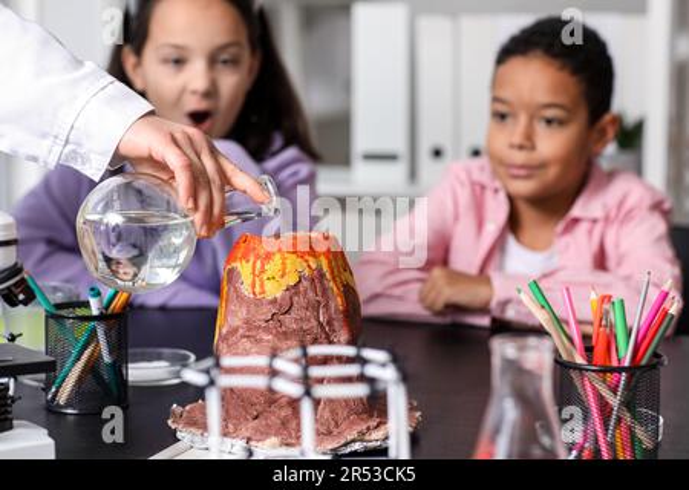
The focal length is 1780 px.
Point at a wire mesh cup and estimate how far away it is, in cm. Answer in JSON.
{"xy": [611, 409], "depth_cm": 140.5}
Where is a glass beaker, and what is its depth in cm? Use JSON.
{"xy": [147, 230], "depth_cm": 143.7}
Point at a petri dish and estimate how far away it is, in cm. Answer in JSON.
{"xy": [156, 365], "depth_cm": 169.7}
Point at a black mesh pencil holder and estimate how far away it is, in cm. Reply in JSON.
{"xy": [86, 360], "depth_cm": 154.8}
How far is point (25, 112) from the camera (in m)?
1.585
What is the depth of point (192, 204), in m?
1.456
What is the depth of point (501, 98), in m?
2.216
